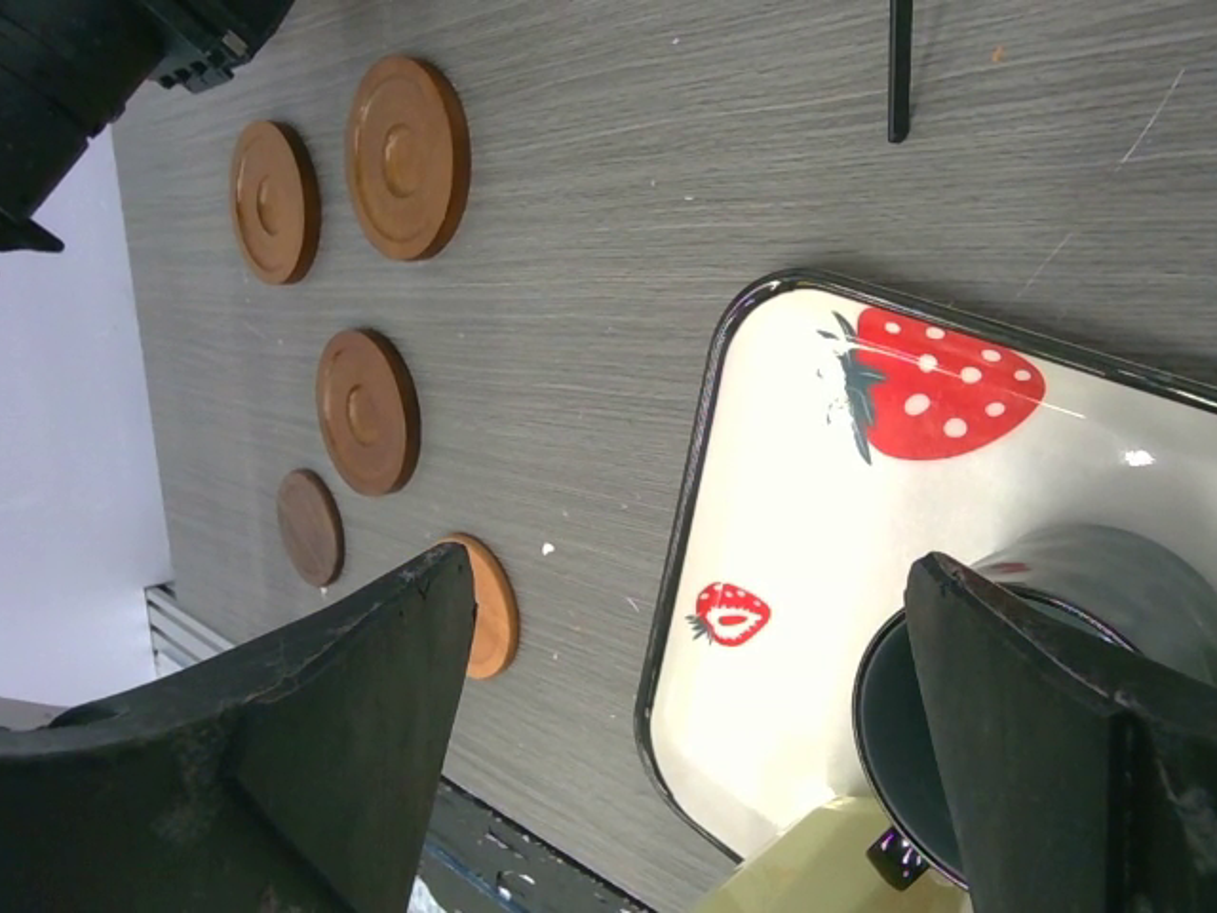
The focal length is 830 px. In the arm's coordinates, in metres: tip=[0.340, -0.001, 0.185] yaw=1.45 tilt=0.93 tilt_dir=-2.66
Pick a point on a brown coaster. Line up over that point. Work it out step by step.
Brown coaster: at (409, 124)
Where the gripper would land: (995, 457)
Gap right in the picture ≈ -0.325 m
Gap up in the picture ≈ 0.158 m
Picture right, in the arm's axes = (cos(yaw), sin(yaw)) = (cos(1.45), sin(1.45)) = (0.121, 0.993)
Picture up, in the arm's axes = (-sin(yaw), cos(yaw)) = (-0.993, 0.121)
Move = gap right * picture right + gap up * picture up = -0.325 * (0.121, 0.993) + 0.158 * (-0.993, 0.121) = (-0.196, -0.304) m
New position = tip + move = (0.340, -0.001) + (-0.196, -0.304) = (0.144, -0.305) m
Length of the move = sqrt((-0.196)^2 + (-0.304)^2) = 0.362 m
Lined up already (within 0.02 m)? 0.362 >= 0.02, so no
